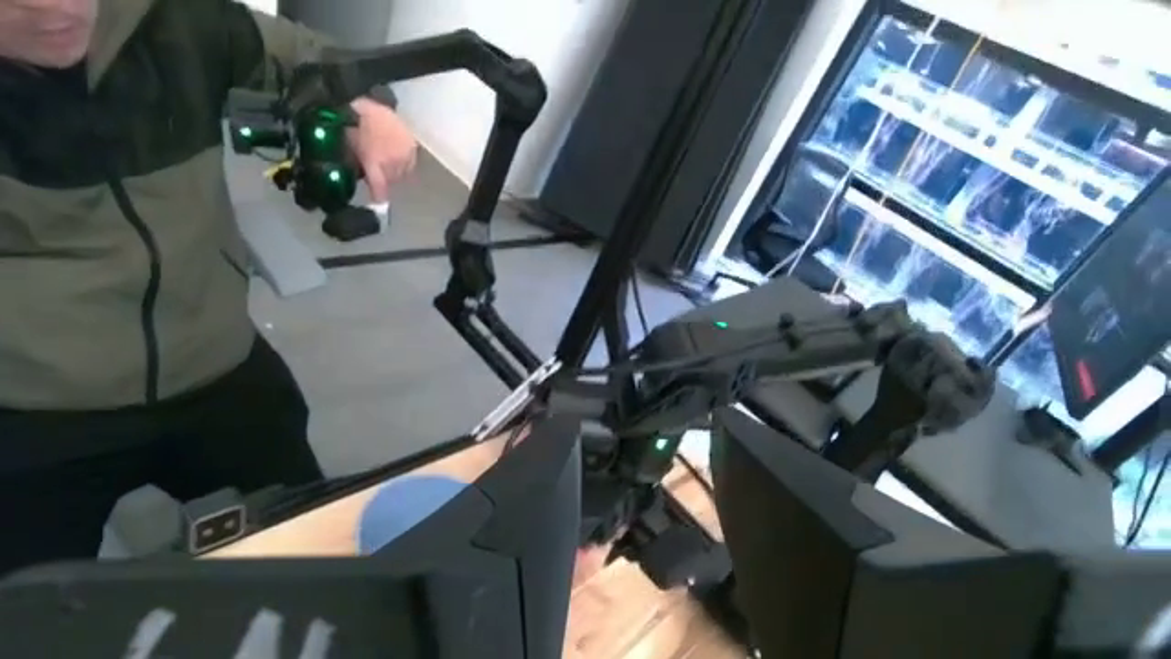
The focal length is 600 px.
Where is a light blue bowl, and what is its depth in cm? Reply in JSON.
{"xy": [405, 502], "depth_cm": 62.6}
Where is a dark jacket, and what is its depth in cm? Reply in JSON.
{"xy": [128, 330], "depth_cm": 77.5}
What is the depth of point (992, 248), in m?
2.984
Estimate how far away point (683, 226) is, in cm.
336.2
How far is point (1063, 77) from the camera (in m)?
2.681
